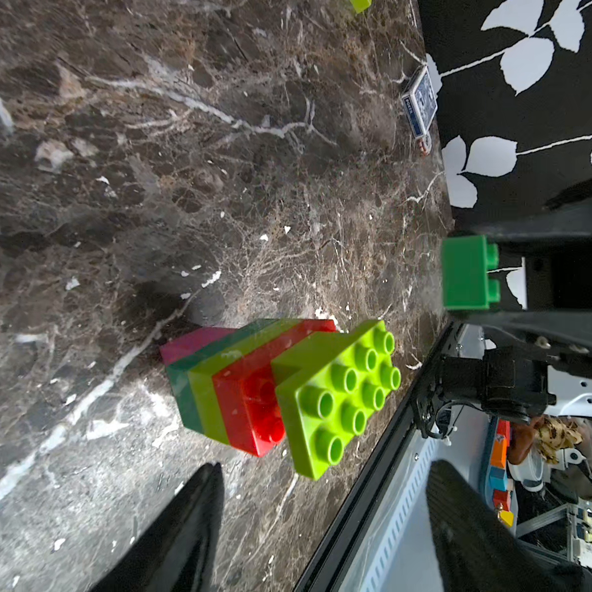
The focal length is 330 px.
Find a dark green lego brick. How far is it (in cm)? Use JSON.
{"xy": [466, 273], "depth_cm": 15.3}
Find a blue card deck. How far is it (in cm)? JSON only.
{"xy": [418, 103], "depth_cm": 49.3}
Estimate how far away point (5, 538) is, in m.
0.14
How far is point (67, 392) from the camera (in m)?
0.16
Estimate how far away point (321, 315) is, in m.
0.32
